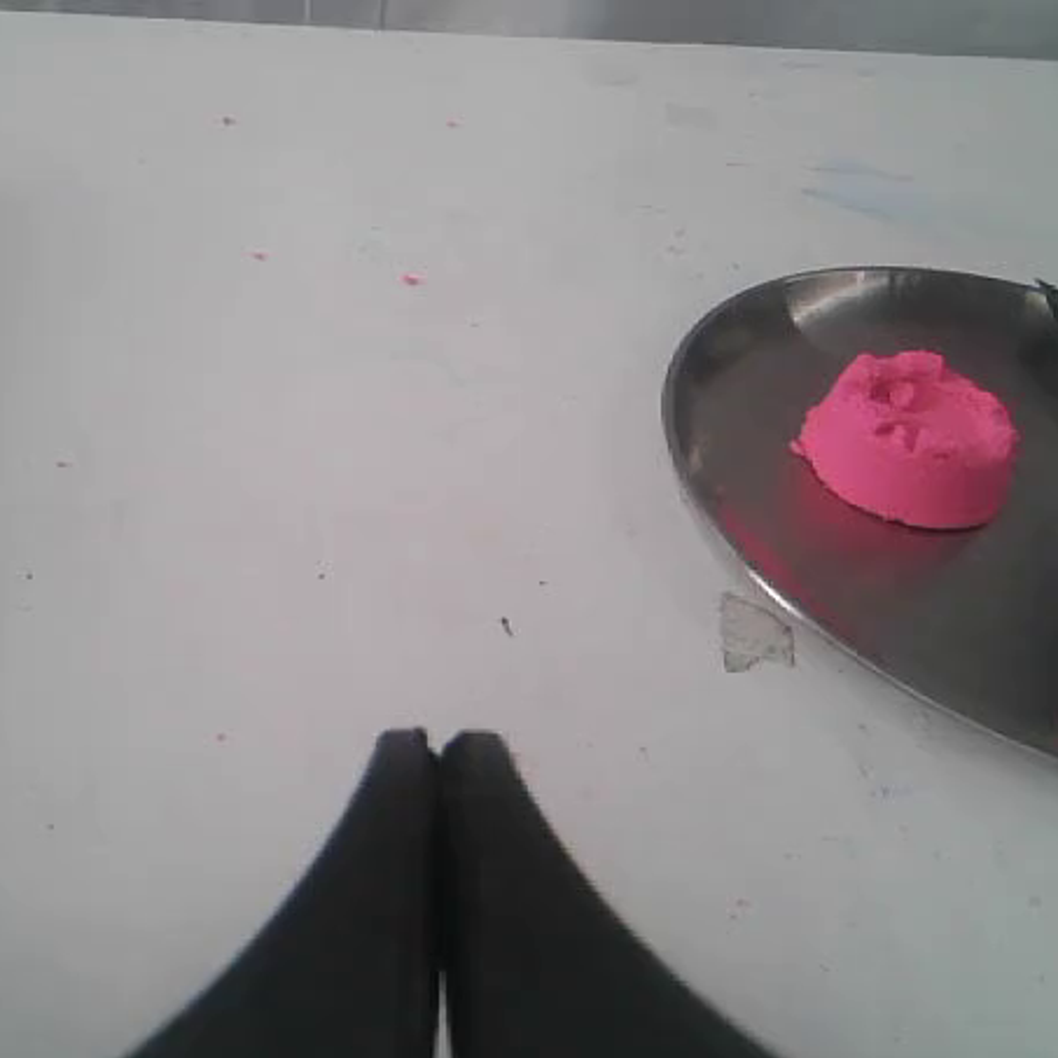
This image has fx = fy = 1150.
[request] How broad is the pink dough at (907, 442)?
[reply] ~0.064 meters
